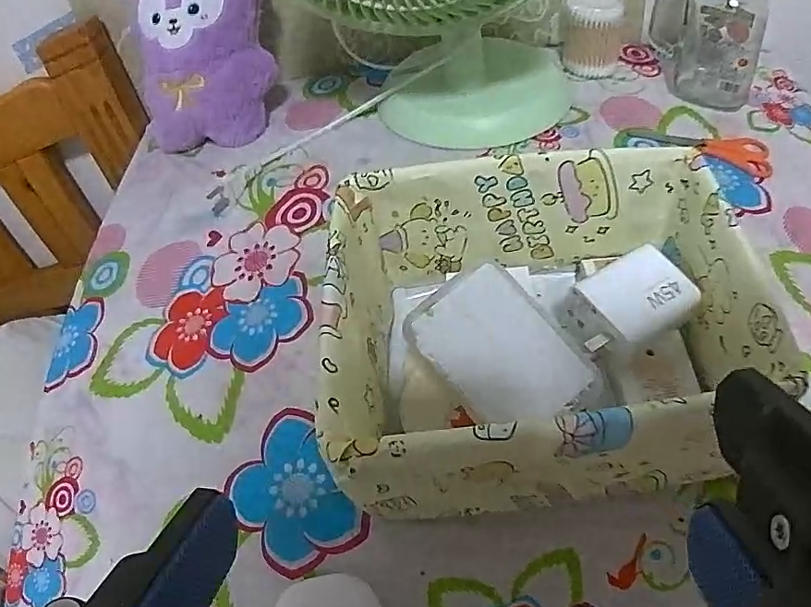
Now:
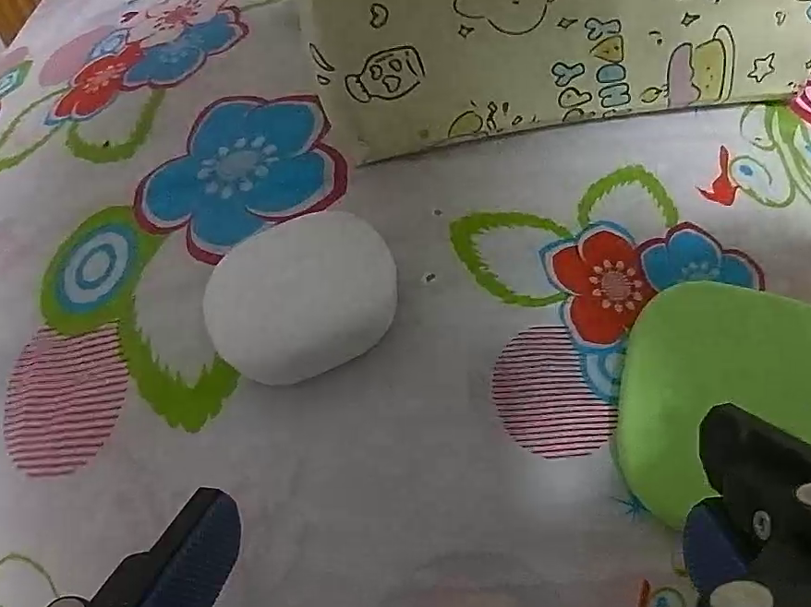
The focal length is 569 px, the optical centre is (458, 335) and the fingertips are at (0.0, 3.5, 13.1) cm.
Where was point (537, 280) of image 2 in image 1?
out of view
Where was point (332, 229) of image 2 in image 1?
[351, 592]
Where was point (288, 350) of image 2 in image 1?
out of view
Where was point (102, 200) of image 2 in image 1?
[200, 479]
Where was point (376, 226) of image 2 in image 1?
[376, 587]
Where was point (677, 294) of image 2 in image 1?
out of view
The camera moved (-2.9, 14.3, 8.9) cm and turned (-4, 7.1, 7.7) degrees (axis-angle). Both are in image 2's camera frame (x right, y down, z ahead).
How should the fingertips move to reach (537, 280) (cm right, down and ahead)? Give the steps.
In image 1: out of view, so can't triangulate
Estimated depth ≈ 16.6 cm
Right of the camera = (x − centre x) × depth / focal length = (537 − 458) × 16.6 / 569 = 2.3 cm
Down from the camera = (y − centre y) × depth / focal length = (280 − 335) × 16.6 / 569 = -1.6 cm
From the fingertips = (right, down, depth) − fingertips = (2.3, -1.6, 16.6) − (0.0, 3.5, 13.1) = (2.3, -5.1, 3.5) cm
Would the fingertips close on that exact spot? no
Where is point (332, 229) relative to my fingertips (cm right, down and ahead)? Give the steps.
In image 1: (351, 592)
Lens distortion: too large to triangulate
Estimated depth ≈ 15.7 cm
Right of the camera = (x − centre x) × depth / focal length = (332 − 458) × 15.7 / 569 = -3.5 cm
Down from the camera = (y − centre y) × depth / focal length = (229 − 335) × 15.7 / 569 = -2.9 cm
From the fingertips = (right, down, depth) − fingertips = (-3.5, -2.9, 15.7) − (0.0, 3.5, 13.1) = (-3.5, -6.4, 2.6) cm
Would the fingertips close on that exact spot? no
